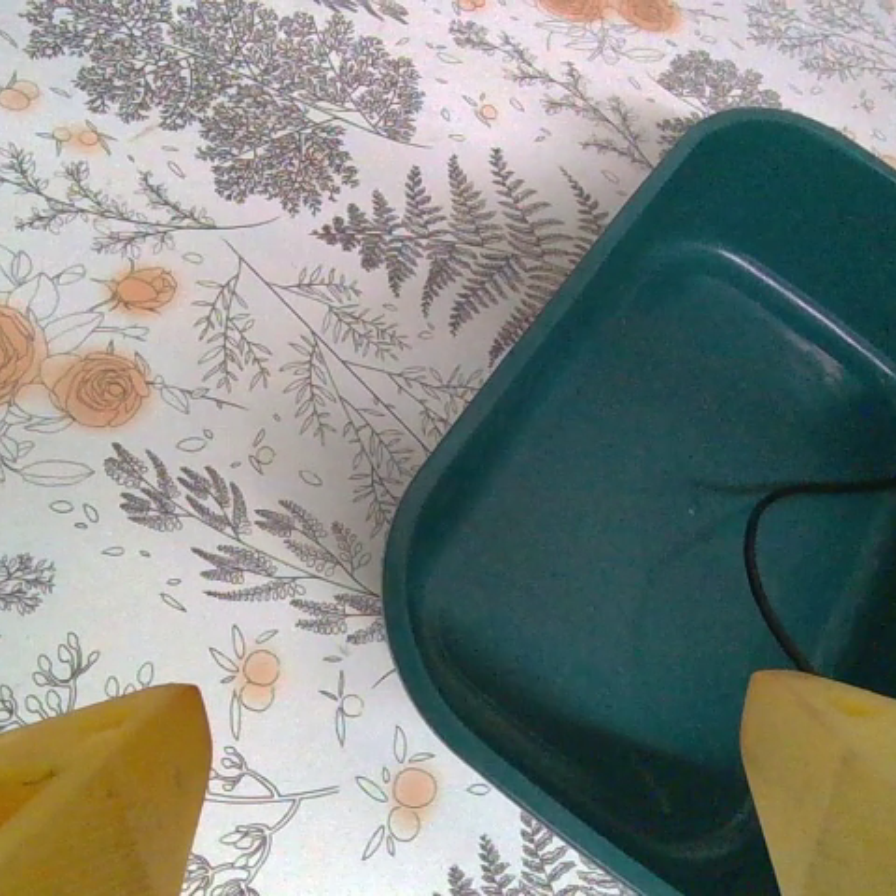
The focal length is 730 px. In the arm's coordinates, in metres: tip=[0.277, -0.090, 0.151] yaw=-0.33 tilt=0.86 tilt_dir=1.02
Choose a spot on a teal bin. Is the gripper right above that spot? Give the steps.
Teal bin: at (784, 316)
Going straight down, the gripper lands at: (361, 729)
Offset right in the picture ≈ 0.167 m
Offset up in the picture ≈ 0.159 m
Picture right, in the arm's axes = (cos(yaw), sin(yaw)) = (cos(-0.33), sin(-0.33)) = (0.946, -0.324)
Picture up, in the arm's axes = (-sin(yaw), cos(yaw)) = (0.324, 0.946)
Move = offset right × picture right + offset up × picture up = 0.167 × (0.946, -0.324) + 0.159 × (0.324, 0.946) = (0.209, 0.096) m
New position = tip + move = (0.277, -0.090) + (0.209, 0.096) = (0.486, 0.006) m
Distance to move = √(0.209² + 0.096²) = 0.230 m
Lined up (within 0.02 m)? 0.230 ≥ 0.02, so no
